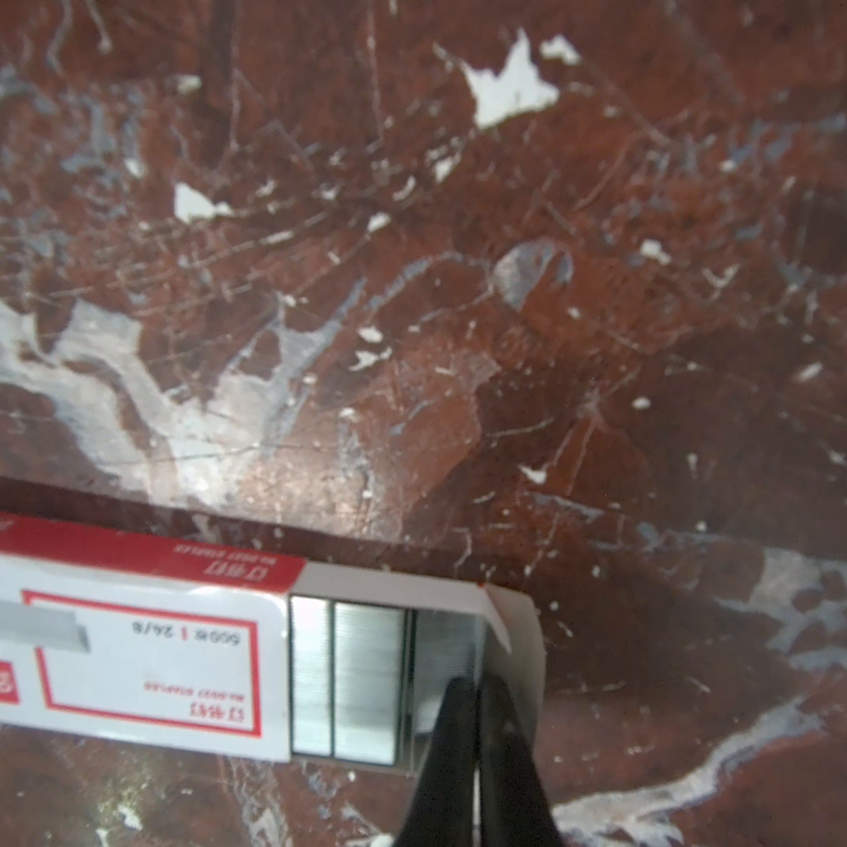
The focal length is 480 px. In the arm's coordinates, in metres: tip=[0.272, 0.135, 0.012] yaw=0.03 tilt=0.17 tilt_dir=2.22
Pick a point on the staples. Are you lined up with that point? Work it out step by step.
Staples: pixel (346, 675)
Where the gripper would land: (468, 676)
Offset right in the picture ≈ -0.022 m
Offset up in the picture ≈ 0.009 m
Picture right, in the arm's axes = (cos(yaw), sin(yaw)) = (cos(0.03), sin(0.03)) = (1.000, 0.030)
Picture up, in the arm's axes = (-sin(yaw), cos(yaw)) = (-0.030, 1.000)
Move = offset right · picture right + offset up · picture up = -0.022 · (1.000, 0.030) + 0.009 · (-0.030, 1.000) = (-0.022, 0.008) m
Target = tip + move = (0.272, 0.135) + (-0.022, 0.008) = (0.250, 0.143) m
Length of the move = √((-0.022)² + 0.008²) = 0.023 m
Lined up (within 0.02 m)? 0.023 ≥ 0.02, so no
